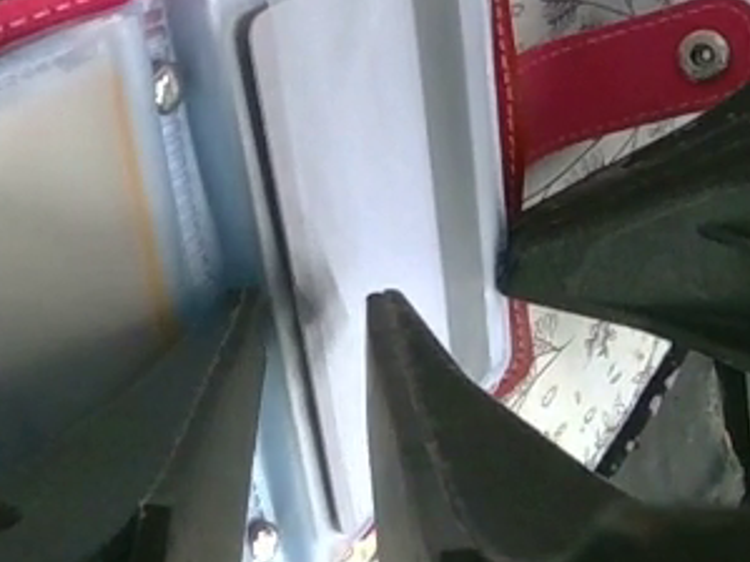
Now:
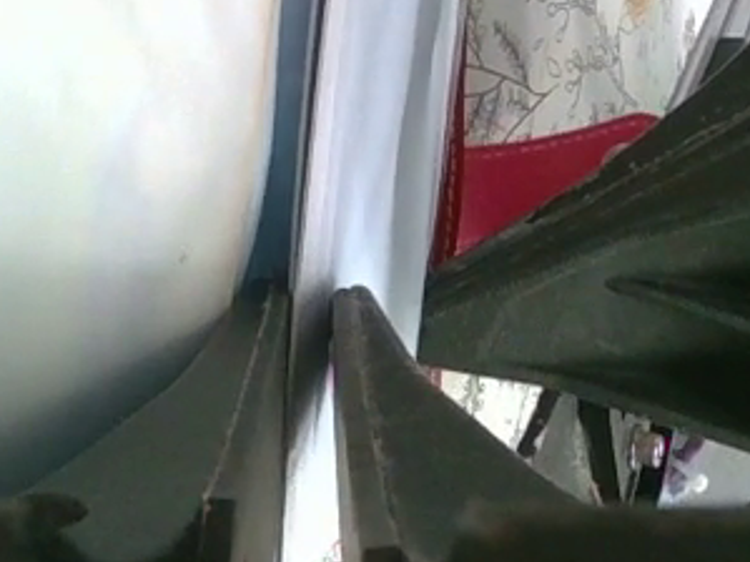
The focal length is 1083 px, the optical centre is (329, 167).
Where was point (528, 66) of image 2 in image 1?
hidden
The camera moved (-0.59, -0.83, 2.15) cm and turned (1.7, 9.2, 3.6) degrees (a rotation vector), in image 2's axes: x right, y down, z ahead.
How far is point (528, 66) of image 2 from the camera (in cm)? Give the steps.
Match in image 1: hidden, so can't triangulate
Estimated depth ~ 25.2 cm
